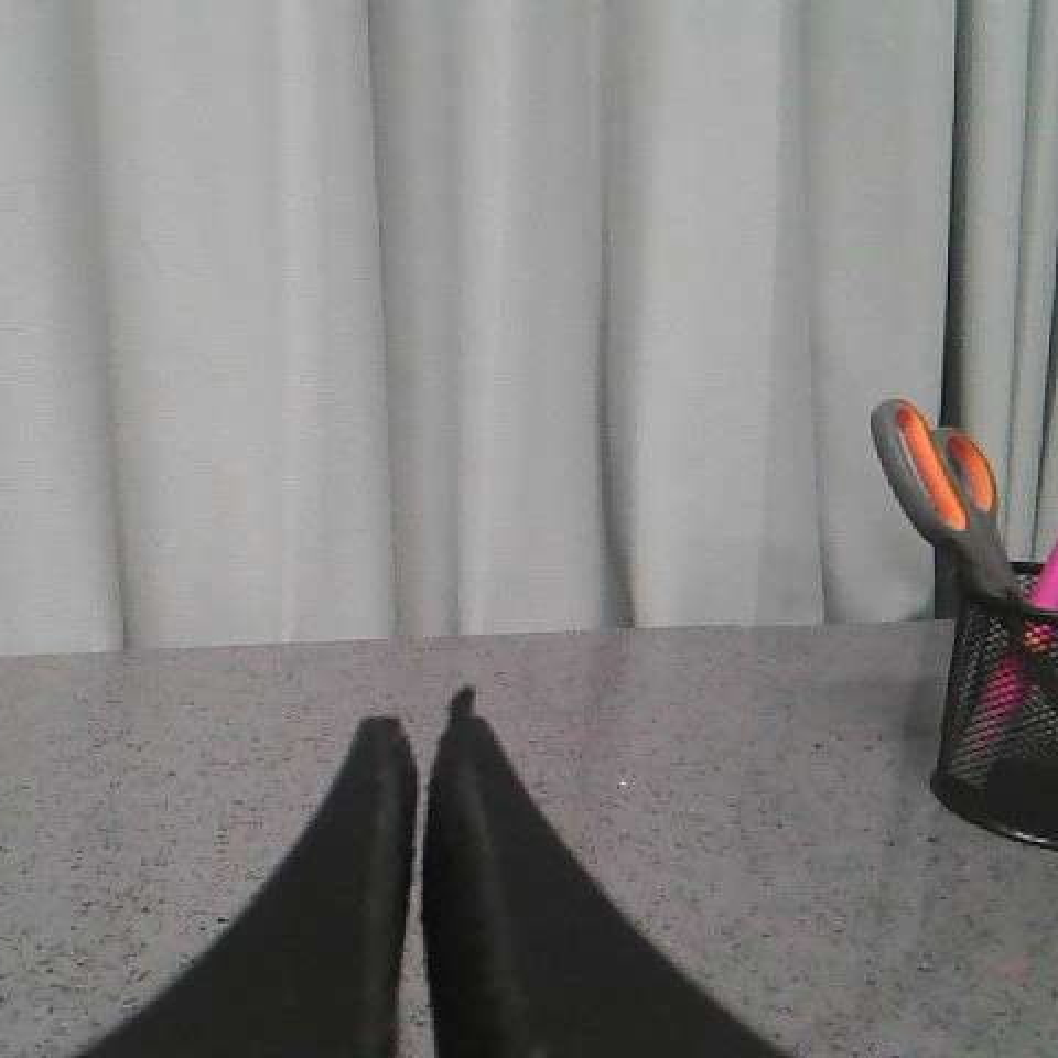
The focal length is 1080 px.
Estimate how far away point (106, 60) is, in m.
0.589
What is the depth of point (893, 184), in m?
0.692
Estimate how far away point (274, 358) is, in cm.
61.6
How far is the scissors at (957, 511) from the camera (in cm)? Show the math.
True size ≈ 9.4 cm
Endpoints: (902, 400), (1001, 598)
Size in pixels = sqrt((1001 - 902)^2 + (598 - 400)^2) = 221 px
Distance = focal length * true size / size in pixels = 1080 * 9.4 / 221 = 45.9 cm
